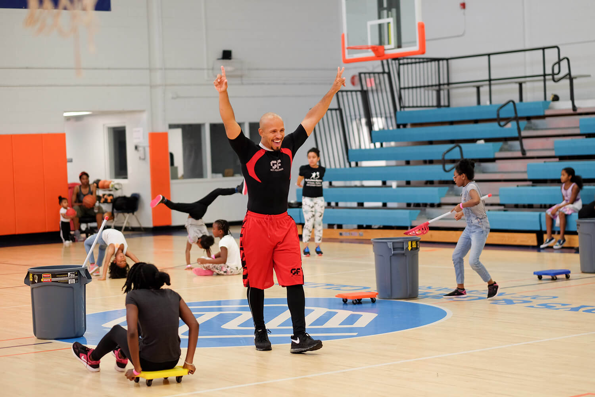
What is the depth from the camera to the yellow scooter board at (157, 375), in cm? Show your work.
Edge pixels: (135, 379), (188, 373)
True span across the view ≈ 37.5 cm
Span in the image = √((188 - 135)² + (379 - 373)²) = 53 px
Focal length ≈ 770 px
Distance = focal length × true span / span in the image = 770 × 37.5 / 53 = 544.8 cm
